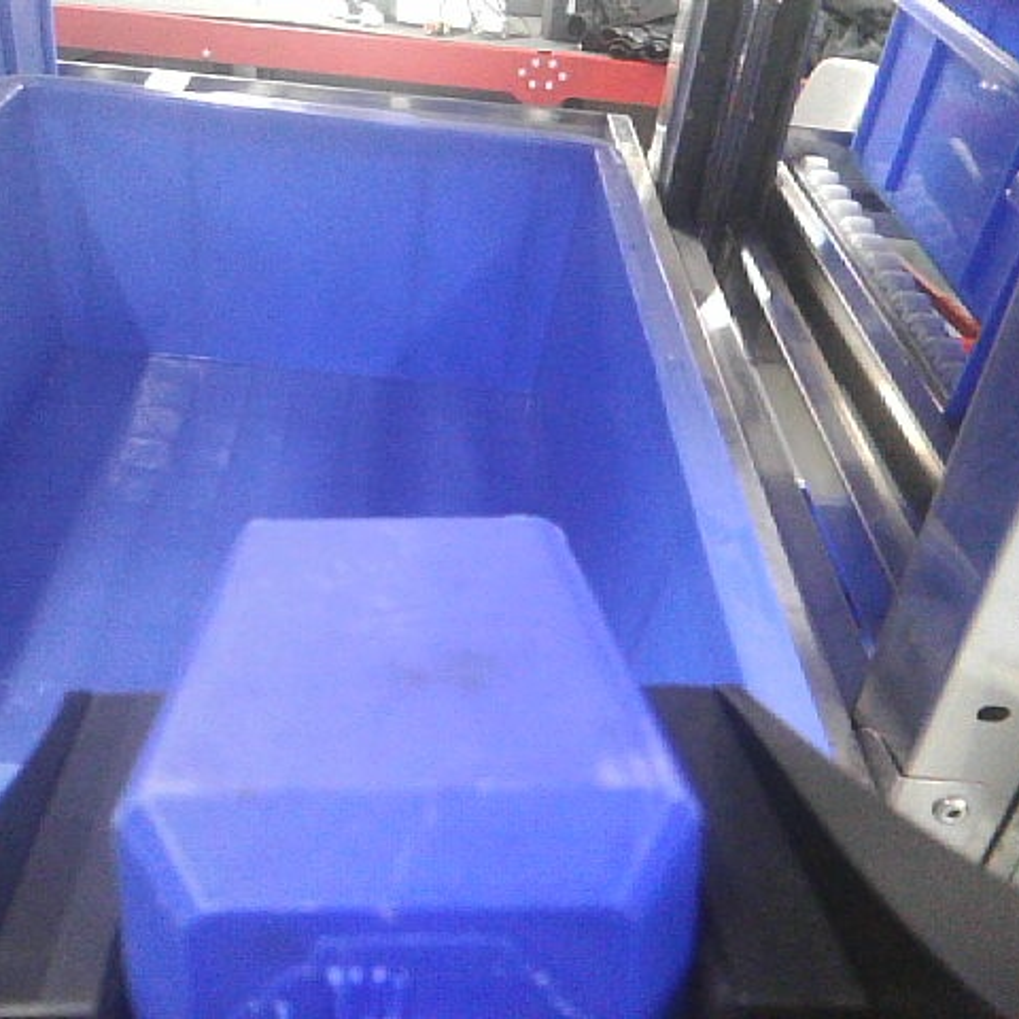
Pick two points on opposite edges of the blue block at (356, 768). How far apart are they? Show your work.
Physical span ~ 3.7 cm
Endpoints: (136, 768), (676, 768)
Apparent span = 676 - 136 = 540 px
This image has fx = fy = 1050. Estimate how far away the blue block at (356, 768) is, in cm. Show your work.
Depth = focal length * physical span / apparent span = 1050 * 3.7 / 540 = 7.2 cm
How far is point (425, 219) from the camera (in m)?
0.629
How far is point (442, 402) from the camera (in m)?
0.665
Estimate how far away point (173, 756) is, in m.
0.072
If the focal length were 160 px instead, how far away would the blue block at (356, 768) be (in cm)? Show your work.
Depth = focal length * physical span / apparent span = 160 * 3.7 / 540 = 1.1 cm
